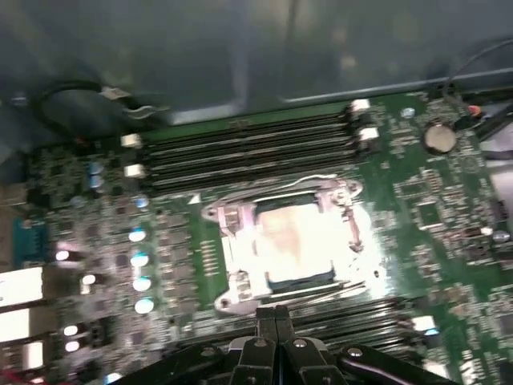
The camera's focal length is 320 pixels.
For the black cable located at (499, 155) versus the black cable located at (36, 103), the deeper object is the black cable located at (499, 155).
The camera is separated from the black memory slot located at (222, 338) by 18.3 cm.
